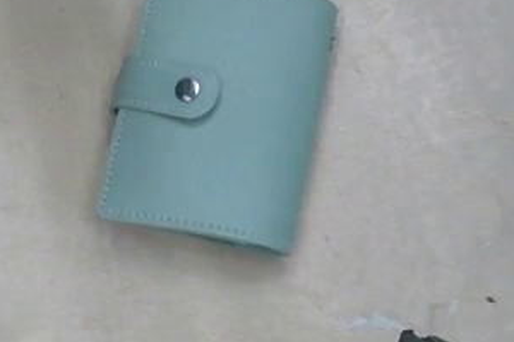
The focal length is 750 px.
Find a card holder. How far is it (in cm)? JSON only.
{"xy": [227, 67], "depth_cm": 28.4}
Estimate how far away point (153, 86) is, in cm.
28.3
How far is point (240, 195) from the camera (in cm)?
27.2
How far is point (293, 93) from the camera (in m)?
0.284
